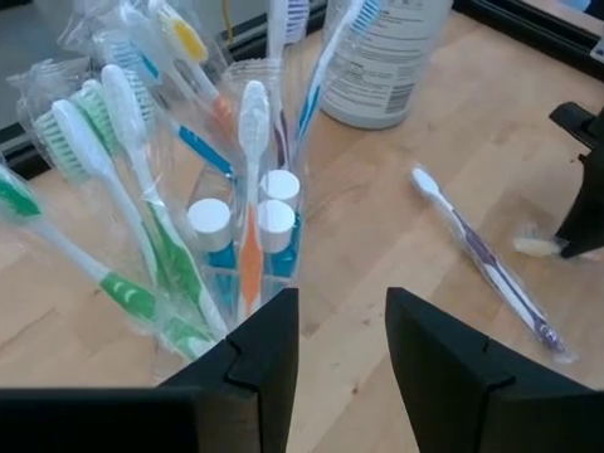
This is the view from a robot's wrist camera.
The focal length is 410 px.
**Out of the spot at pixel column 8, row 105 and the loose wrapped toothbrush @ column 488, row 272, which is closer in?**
loose wrapped toothbrush @ column 488, row 272

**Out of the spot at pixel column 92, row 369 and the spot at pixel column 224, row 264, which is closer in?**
spot at pixel column 224, row 264

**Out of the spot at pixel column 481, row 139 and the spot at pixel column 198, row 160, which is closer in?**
spot at pixel column 198, row 160

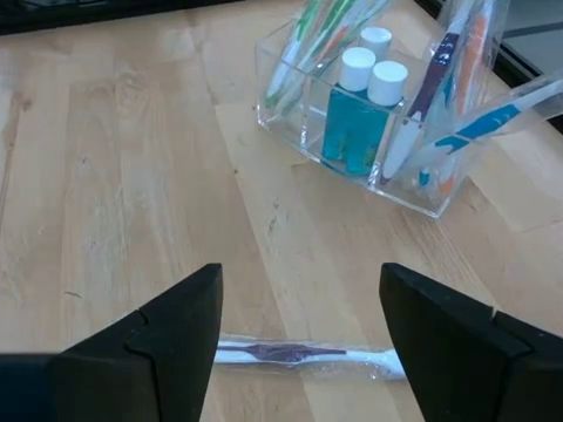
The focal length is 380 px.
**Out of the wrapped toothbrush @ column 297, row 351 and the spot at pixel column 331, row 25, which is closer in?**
wrapped toothbrush @ column 297, row 351

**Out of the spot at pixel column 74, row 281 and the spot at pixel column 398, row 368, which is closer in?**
spot at pixel column 398, row 368

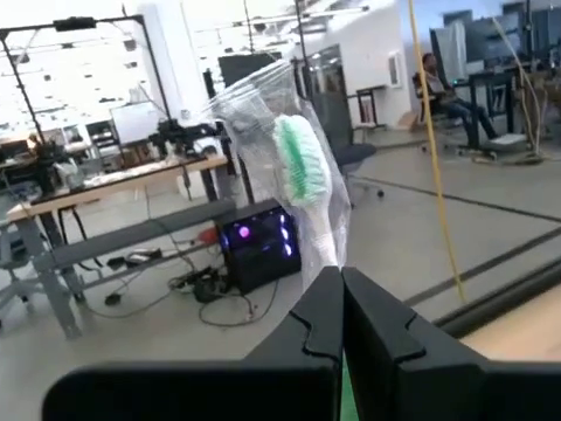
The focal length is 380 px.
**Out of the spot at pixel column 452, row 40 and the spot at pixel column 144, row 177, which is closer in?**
spot at pixel column 144, row 177

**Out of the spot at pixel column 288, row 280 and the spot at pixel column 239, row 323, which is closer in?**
spot at pixel column 239, row 323

